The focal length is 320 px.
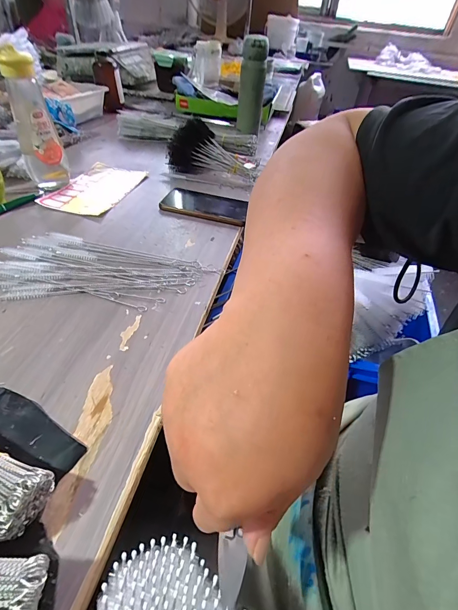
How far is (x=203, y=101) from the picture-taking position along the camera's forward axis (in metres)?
0.919

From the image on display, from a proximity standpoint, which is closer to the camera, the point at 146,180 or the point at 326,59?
the point at 146,180

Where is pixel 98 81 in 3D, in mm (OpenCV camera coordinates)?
(-367, -629, 911)

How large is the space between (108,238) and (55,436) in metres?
0.305

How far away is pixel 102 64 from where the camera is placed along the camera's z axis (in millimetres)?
870

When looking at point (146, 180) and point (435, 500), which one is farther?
point (146, 180)

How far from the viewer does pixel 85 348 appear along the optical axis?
0.348m

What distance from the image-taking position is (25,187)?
58.7 centimetres

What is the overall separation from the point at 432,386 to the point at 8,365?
0.363 metres

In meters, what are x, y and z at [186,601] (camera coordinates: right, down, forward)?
(-0.024, 0.169, 0.185)

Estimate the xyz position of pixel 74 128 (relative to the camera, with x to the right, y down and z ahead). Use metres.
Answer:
(-0.360, -0.410, 0.756)

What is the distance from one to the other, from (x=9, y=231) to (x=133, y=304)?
0.828 ft

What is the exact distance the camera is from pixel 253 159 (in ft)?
2.410

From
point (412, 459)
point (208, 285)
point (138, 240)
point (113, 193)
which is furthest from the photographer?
point (113, 193)

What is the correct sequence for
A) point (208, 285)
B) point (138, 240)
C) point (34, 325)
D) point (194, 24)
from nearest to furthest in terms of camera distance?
point (34, 325) → point (208, 285) → point (138, 240) → point (194, 24)

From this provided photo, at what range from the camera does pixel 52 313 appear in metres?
0.381

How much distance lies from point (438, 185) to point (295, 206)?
0.313 ft

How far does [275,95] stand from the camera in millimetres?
922

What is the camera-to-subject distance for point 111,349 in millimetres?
350

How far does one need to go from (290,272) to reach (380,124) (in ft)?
0.530

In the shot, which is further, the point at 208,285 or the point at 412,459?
the point at 208,285

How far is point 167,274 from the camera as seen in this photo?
17.39 inches

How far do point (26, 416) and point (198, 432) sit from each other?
231 millimetres
